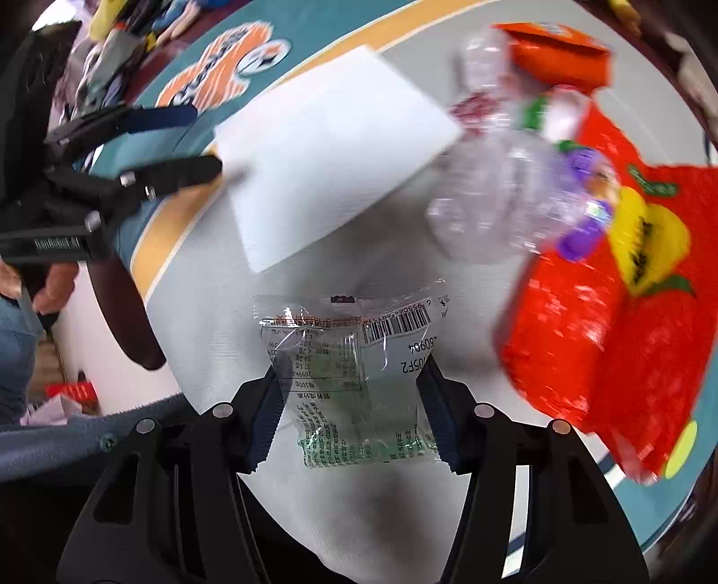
**Question:** Please identify which of point 358,165 and point 238,86 is nearest the camera.
**Answer:** point 358,165

**Question:** Can you estimate how far point 358,165 is from point 446,484?
**Answer:** 18 centimeters

**Question:** I want to know how far point 389,229 is from the camera.
**Answer:** 14 centimeters

**Question:** Order point 446,484 and point 233,211 by distance to the camera: which is closest?
**Answer:** point 446,484

